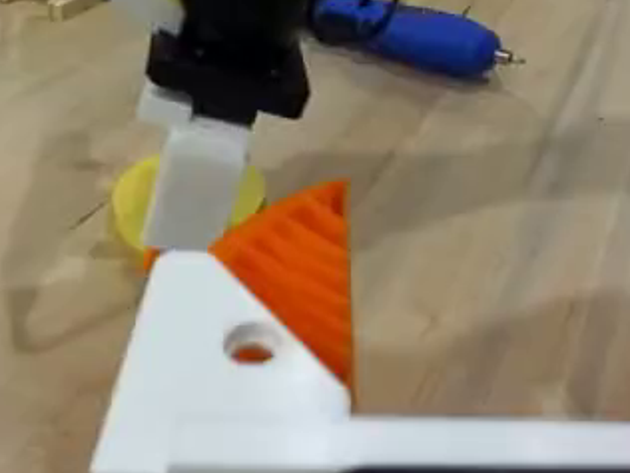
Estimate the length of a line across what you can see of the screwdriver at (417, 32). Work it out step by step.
Real span: about 4.6 cm
Edge pixels: (410, 65), (423, 8)
Span in pixels = sqrt((423 - 410)^2 + (65 - 8)^2) = 58 px
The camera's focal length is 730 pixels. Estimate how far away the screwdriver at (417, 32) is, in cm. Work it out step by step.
Distance = focal length * real span / span in pixels = 730 * 4.6 / 58 = 57.9 cm
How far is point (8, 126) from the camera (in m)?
0.50
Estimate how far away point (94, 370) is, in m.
0.34
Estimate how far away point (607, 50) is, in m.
0.64
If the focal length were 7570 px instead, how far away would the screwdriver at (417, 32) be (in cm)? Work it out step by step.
Distance = focal length * real span / span in pixels = 7570 * 4.6 / 58 = 600.4 cm
